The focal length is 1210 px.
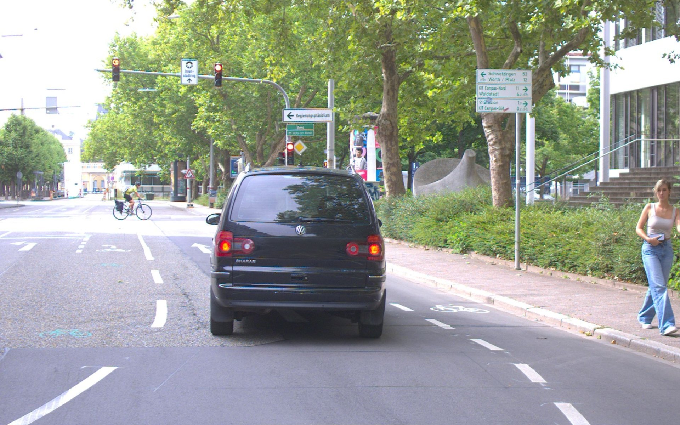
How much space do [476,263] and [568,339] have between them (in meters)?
10.3

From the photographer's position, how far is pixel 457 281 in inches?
777

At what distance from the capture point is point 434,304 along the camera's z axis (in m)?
16.6

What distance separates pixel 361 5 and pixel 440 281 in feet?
57.2

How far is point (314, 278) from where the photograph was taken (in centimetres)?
1132

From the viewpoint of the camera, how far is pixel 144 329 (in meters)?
12.7

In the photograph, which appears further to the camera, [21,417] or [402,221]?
[402,221]

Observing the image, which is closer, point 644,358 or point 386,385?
point 386,385

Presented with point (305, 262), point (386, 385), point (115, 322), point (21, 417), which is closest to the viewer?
point (21, 417)

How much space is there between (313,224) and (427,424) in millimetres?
3827

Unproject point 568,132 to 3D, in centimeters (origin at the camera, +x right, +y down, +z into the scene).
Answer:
(1388, -451, 7281)

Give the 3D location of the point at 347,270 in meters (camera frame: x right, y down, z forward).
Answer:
(0.10, 0.58, 11.39)

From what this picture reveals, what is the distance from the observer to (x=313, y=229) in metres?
11.4

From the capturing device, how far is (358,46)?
1345 inches

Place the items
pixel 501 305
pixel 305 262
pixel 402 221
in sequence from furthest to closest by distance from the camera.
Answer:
pixel 402 221, pixel 501 305, pixel 305 262

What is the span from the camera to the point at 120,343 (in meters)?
11.6

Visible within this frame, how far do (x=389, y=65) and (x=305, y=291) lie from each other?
22.0 meters

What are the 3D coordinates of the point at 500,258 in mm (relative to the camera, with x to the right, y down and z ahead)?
(3152, 977, 23547)

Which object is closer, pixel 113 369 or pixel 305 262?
pixel 113 369

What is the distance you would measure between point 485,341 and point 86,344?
4022mm

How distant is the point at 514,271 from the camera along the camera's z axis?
21.5 metres

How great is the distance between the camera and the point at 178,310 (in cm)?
1483

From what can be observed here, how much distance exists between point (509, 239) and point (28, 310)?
1110 cm
